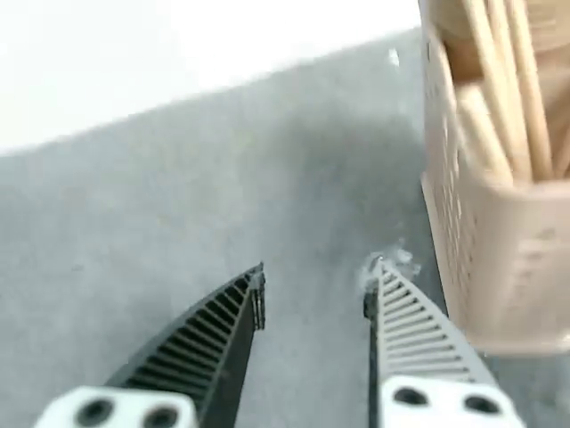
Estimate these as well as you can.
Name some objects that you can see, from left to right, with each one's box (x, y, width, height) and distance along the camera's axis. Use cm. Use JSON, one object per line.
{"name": "beige plastic basket", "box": [422, 14, 148, 340], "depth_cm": 15.3}
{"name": "wooden stick", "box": [463, 0, 69, 182], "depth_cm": 15.4}
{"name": "wooden stick", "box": [487, 0, 41, 144], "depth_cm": 14.1}
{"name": "wooden stick", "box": [504, 0, 49, 181], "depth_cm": 15.7}

